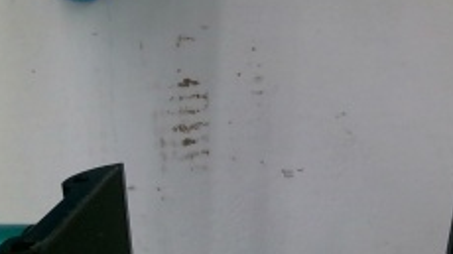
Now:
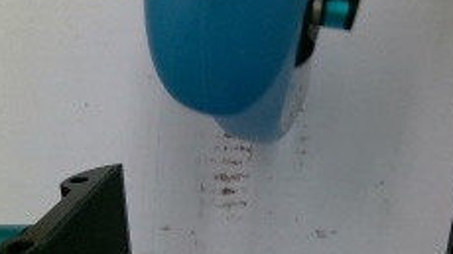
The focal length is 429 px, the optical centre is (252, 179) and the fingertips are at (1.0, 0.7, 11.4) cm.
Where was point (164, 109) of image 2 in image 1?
[113, 65]
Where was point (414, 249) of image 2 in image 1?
[384, 177]
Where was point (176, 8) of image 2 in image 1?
out of view
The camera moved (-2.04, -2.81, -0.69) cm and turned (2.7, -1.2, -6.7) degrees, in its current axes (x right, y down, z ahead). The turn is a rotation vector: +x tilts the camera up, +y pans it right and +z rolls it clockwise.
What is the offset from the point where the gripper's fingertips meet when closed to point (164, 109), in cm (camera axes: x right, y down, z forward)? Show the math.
In image 1: (113, 65)
Lens distortion: small
With the camera's turn undone = (113, 65) rotated by (-2.7, 1.2, 6.7) degrees = (137, 72)
Disparity in y = 72 − 109 = -37 px
Pixels from centre = 72 − 179 = -107 px
Depth = (focal length × move down − pixels from centre × move ahead) ÷ disparity = (429 × (-2.81) − (-107) × (-0.69)) ÷ (-37) = (-1205.49 − 73.83) ÷ (-37) = -1279.32 ÷ (-37) = 34.6 cm
Right of the camera = (x − centre x) × depth ÷ focal length = (164 − 252) × 34.6 ÷ 429 = -7.1 cm
Down from the camera = (y − centre y) × depth ÷ focal length = (109 − 179) × 34.6 ÷ 429 = -5.6 cm
From the fingertips = (right, down, depth) − fingertips = (-7.1, -5.6, 34.6) − (1.0, 0.7, 11.4) = (-8.1, -6.3, 23.2) cm
Would the fingertips close on that exact spot? no
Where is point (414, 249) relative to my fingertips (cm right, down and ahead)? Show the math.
In image 1: (384, 177)
Lens distortion: small
With the camera's turn undone = (384, 177) rotated by (-2.7, 1.2, 6.7) degrees = (392, 213)
Disparity in y = 213 − 249 = -36 px
Pixels from centre = 213 − 179 = 34 px
Depth = (focal length × move down − pixels from centre × move ahead) ÷ disparity = (429 × (-2.81) − 34 × (-0.69)) ÷ (-36) = (-1205.49 − (-23.46)) ÷ (-36) = -1182.03 ÷ (-36) = 32.8 cm
Right of the camera = (x − centre x) × depth ÷ focal length = (414 − 252) × 32.8 ÷ 429 = 12.4 cm
Down from the camera = (y − centre y) × depth ÷ focal length = (249 − 179) × 32.8 ÷ 429 = 5.4 cm
From the fingertips = (right, down, depth) − fingertips = (12.4, 5.4, 32.8) − (1.0, 0.7, 11.4) = (11.4, 4.7, 21.4) cm
Would the fingertips close on that exact spot? no
